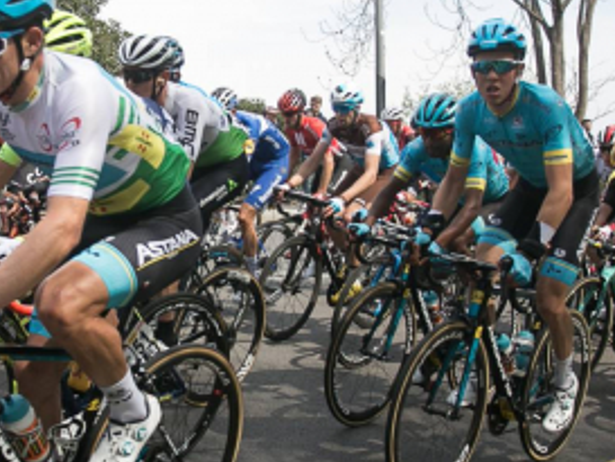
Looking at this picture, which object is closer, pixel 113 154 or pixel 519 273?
pixel 113 154

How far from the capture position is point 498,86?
5.94 meters

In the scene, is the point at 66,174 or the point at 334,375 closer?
the point at 66,174

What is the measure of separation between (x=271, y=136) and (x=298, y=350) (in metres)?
2.04

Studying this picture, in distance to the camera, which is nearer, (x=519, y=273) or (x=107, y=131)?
(x=107, y=131)

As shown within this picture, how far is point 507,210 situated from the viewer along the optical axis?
6911 millimetres

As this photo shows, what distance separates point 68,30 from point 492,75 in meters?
2.42

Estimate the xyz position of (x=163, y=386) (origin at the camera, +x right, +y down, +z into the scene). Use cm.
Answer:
(-55, 60, 372)

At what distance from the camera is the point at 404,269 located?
6134 mm

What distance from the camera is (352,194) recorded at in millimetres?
9251

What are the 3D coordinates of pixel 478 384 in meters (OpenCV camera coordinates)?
(0.86, 0.79, 5.20)

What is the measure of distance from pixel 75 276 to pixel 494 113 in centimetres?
362

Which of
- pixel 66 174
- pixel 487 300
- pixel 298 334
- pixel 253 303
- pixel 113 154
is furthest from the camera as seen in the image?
pixel 298 334

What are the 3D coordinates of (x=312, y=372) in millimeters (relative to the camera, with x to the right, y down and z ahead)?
(24, 1059, 7355)

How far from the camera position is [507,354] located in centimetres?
572

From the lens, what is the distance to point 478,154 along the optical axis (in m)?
7.73

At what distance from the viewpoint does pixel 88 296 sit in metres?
3.12

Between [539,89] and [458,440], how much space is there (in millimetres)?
2193

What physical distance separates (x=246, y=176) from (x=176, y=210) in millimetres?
3684

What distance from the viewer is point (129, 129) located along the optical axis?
3.56 meters

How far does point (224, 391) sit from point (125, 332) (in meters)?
0.61

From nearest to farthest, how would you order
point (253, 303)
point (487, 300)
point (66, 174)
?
point (66, 174)
point (487, 300)
point (253, 303)

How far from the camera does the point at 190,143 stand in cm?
695
